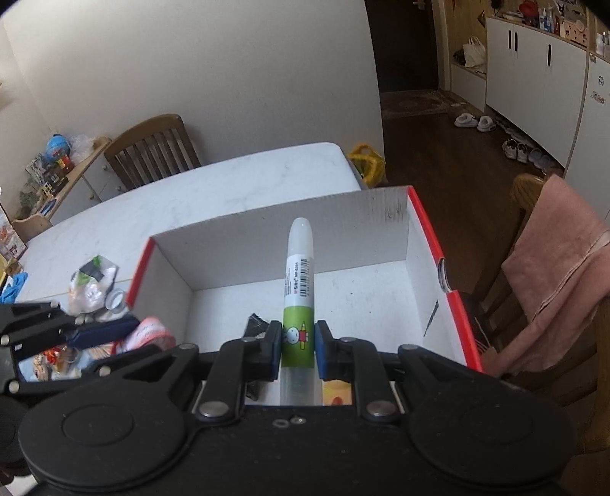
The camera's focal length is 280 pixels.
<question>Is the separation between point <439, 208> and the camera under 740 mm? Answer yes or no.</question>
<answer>no</answer>
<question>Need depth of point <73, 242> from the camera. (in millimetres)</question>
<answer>560 mm</answer>
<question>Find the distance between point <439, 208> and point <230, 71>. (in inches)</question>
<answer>46.9 in</answer>
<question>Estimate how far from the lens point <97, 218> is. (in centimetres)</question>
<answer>59.4 cm</answer>
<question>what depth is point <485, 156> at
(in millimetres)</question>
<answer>1542 mm</answer>
